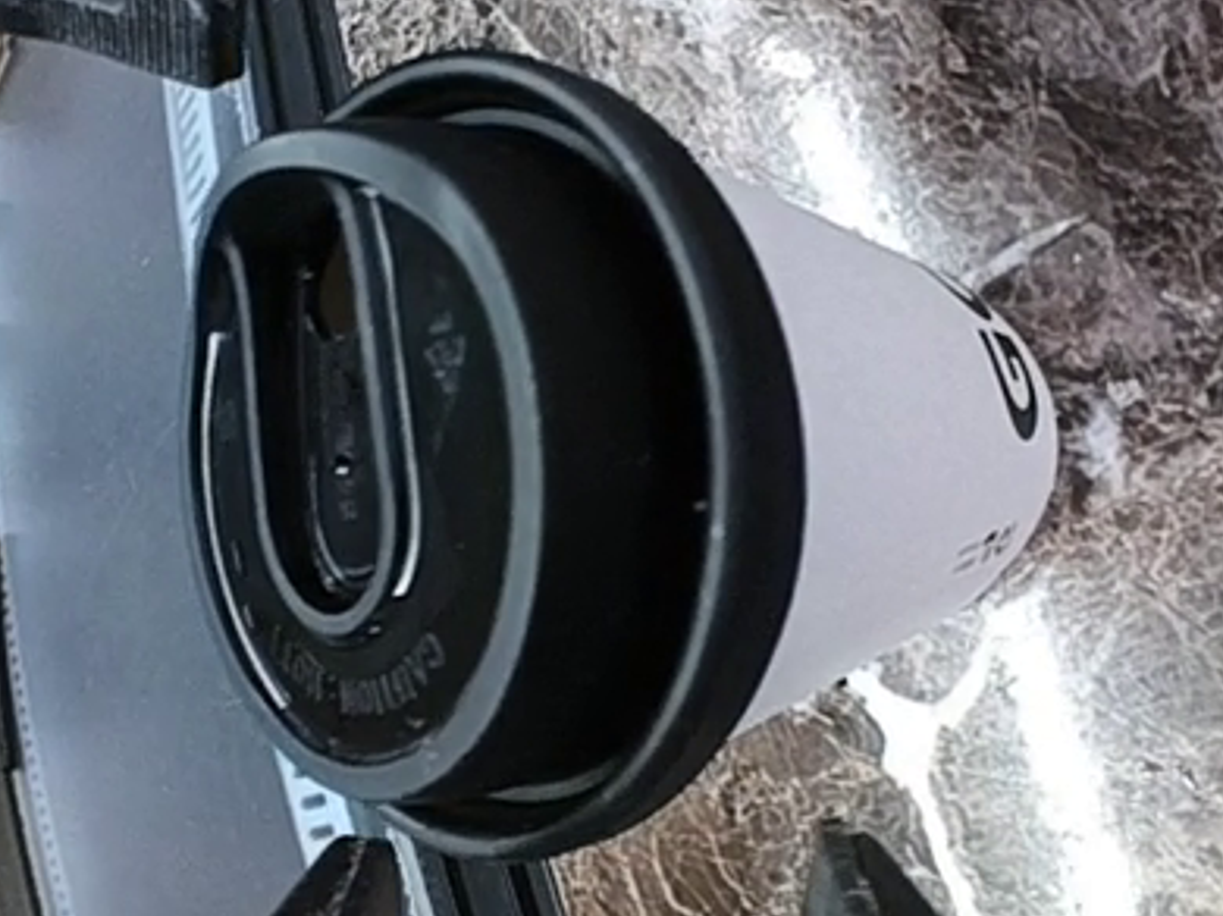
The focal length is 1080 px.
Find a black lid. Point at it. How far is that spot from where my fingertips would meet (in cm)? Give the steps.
Where the fingertips would meet: pixel (601, 886), depth ~ 9.4 cm
Black lid: pixel (497, 440), depth ~ 8.9 cm
Forward = object depth - fingertip depth = 8.9 - 9.4 = -0.5 cm
Right of the fingertips ~ -0.9 cm
Down from the fingertips ~ -4.4 cm
Straight-line distance = sqrt(forward**2 + right**2 + down**2) = sqrt((-0.5)**2 + (-0.9)**2 + (-4.4)**2) = 4.5 cm
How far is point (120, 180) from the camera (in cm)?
48.2
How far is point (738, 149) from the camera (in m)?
0.227
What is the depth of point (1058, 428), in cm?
17.4
